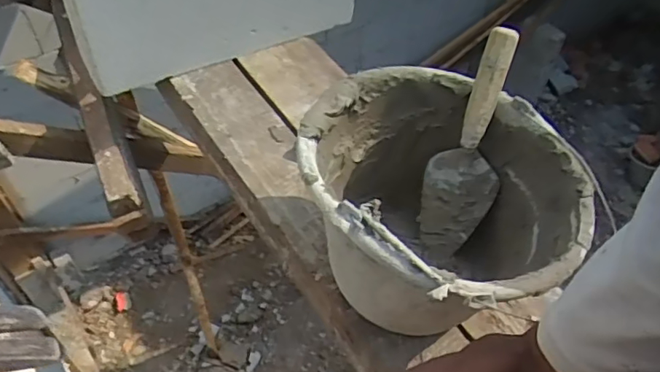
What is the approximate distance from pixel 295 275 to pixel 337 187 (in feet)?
0.489

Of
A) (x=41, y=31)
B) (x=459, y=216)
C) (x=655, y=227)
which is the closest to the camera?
(x=655, y=227)

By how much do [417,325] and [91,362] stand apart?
2.388 metres

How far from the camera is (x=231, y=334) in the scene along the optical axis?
268.8cm

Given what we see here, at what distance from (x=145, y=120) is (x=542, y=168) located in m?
1.077

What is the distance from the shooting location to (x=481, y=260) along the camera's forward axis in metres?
0.668

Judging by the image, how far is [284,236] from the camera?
2.351ft

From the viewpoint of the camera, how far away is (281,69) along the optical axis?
91.6cm

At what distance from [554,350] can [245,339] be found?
97.82 inches

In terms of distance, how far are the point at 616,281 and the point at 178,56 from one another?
737 mm

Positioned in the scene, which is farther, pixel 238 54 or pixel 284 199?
pixel 238 54

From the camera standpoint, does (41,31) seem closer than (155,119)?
No

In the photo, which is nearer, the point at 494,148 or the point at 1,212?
the point at 494,148

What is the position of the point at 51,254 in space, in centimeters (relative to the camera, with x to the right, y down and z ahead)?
(-134.8, 32.9, 264.0)

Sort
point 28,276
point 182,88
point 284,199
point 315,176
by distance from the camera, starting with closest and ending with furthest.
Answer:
point 315,176
point 284,199
point 182,88
point 28,276

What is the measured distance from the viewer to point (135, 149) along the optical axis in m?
1.259

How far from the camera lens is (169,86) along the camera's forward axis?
89.9 centimetres

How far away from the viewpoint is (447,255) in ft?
2.232

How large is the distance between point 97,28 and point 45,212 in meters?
2.026

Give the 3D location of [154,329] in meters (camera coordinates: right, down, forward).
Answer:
(-0.889, 0.726, 2.769)

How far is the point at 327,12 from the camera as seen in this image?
0.967m

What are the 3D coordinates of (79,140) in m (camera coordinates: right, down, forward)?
(-0.515, -0.093, 1.120)

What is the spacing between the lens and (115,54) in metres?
0.805
